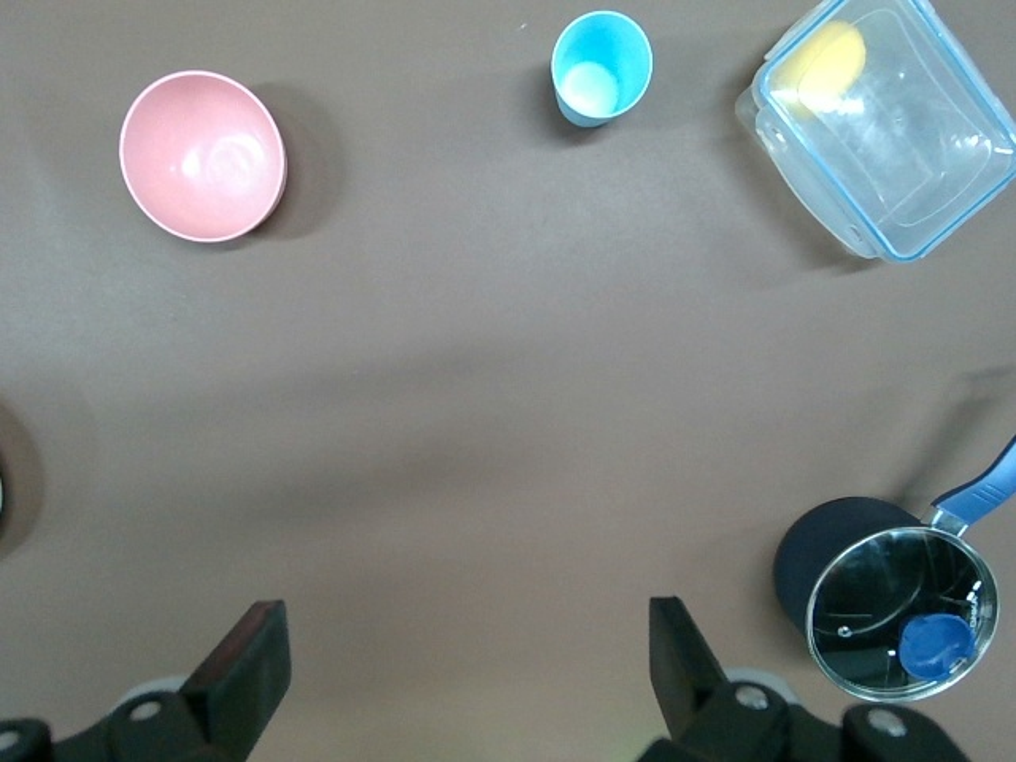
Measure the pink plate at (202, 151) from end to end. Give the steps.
Physical size ≈ 13.7 cm
Endpoints: (130, 192), (272, 121)
Apparent size = √((272 − 130)² + (192 − 121)²) = 159 px
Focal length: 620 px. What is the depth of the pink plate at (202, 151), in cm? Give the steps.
Distance from the camera = focal length × physical size / apparent size = 620 × 13.7 / 159 = 53.4 cm
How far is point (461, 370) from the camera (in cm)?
59.3
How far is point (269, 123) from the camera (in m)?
0.518
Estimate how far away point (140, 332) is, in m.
0.589
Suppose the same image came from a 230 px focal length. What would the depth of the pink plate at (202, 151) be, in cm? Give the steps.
Distance from the camera = focal length × physical size / apparent size = 230 × 13.7 / 159 = 19.8 cm
